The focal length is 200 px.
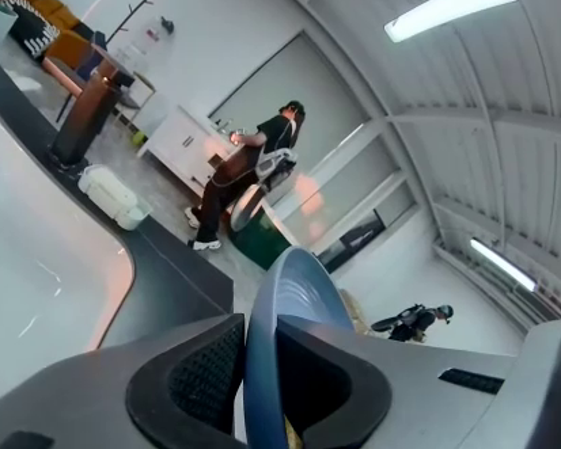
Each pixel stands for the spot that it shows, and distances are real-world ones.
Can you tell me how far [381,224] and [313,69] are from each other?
2887mm

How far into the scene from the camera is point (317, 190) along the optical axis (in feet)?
9.994

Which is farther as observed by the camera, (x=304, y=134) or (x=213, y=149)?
(x=304, y=134)

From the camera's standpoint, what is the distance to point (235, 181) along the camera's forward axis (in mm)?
1685

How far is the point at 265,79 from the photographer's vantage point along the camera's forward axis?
2.320 m

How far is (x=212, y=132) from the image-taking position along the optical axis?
1.919m

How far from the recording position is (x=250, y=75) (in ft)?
7.220

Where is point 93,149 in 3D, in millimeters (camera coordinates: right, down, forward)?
(-1549, -626, 1238)

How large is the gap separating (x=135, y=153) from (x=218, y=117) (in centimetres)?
113.9

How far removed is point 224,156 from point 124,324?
82.62 inches

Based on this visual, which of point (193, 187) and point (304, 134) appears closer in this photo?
point (193, 187)

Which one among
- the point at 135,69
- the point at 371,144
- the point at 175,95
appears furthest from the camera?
the point at 371,144

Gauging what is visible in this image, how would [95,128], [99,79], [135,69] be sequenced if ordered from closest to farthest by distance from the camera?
[99,79] → [95,128] → [135,69]

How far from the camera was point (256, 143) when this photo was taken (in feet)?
5.193

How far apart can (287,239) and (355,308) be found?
1127 mm

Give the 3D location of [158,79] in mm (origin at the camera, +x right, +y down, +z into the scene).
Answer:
(-1424, -1773, 1883)

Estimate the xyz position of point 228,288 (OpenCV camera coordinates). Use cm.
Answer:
(-10.3, 13.2, 40.4)

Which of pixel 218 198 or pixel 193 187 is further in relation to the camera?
pixel 193 187

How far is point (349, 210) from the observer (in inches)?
133.06

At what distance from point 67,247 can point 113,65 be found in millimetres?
258

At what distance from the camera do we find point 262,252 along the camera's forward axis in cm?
248.7

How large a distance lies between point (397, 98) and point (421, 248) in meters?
3.008

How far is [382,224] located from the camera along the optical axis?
3.825 meters
